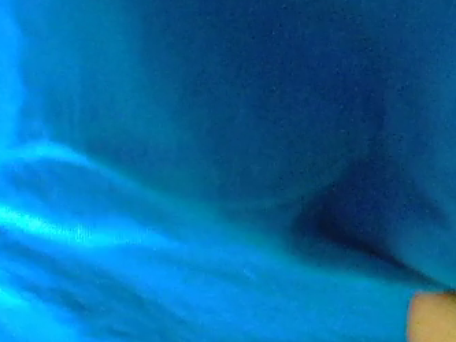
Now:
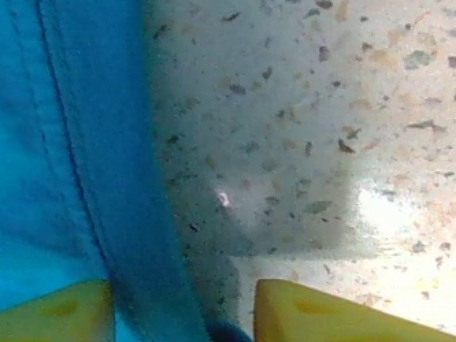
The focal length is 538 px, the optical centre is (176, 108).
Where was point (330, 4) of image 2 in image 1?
out of view
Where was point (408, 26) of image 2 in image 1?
out of view
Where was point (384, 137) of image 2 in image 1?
out of view
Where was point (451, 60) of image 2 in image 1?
out of view
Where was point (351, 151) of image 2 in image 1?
out of view
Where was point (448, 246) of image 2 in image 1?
out of view
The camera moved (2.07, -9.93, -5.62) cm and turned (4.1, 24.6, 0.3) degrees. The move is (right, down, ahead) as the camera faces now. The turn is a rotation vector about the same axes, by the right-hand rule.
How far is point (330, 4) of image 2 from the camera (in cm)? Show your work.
Same point in image 1: out of view, so can't triangulate
Depth by eye ≈ 8.3 cm
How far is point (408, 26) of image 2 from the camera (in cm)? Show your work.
Same point in image 1: out of view, so can't triangulate
Depth by eye ≈ 8.3 cm
